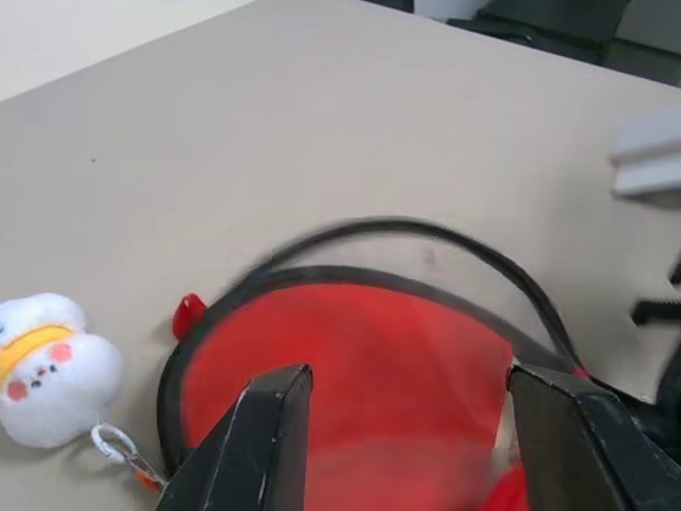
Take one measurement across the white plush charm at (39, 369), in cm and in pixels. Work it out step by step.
Actual size ≈ 5.7 cm
Endpoints: (0, 418), (84, 315)
Size in the image = √((84 - 0)² + (418 - 315)²) = 133 px
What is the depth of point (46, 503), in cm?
21.2
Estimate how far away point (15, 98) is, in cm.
41.3
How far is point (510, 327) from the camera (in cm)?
29.7
